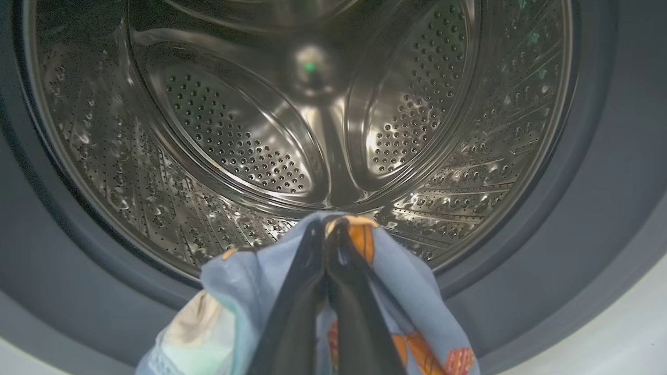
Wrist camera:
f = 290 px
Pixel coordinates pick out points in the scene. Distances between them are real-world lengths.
Prompt: If I drew a straight line from point 576,233 to point 134,287, how long would it be? Round it. Use a full sentence.
Response: In the real scene, point 576,233 and point 134,287 are separated by 10 inches, point to point.

Prompt: If I drew a straight line from point 624,309 to point 470,296, how long would it be? Round it. Use a full sentence.
Response: In the real scene, point 624,309 and point 470,296 are separated by 3 inches, point to point.

Prompt: If I drew a straight line from point 68,187 to point 170,274, how long would it be? Round it. Use a full sentence.
Response: In the real scene, point 68,187 and point 170,274 are separated by 4 inches, point to point.

Prompt: Is point 170,274 nearer to the point the photo was taken from than point 581,262? (yes/no)
Response: No.

Prompt: How far back from the lens is point 576,233? Round it. Use a full sentence.
Response: The estimated depth of point 576,233 from the camera is 6 inches.

Prompt: Camera distance of point 68,187? Round it. Use a full sentence.
Response: Relative to the camera, point 68,187 sits at a depth of 6 inches.

Prompt: How far into the scene is point 134,287, counting from the camera? Round it. Use a full sentence.
Response: In camera coordinates, point 134,287 has a depth of 7 inches.

Prompt: Looking at this photo, what's the depth of point 470,296? Round it. Use a full sentence.
Response: The distance between the lens and point 470,296 is 8 inches.

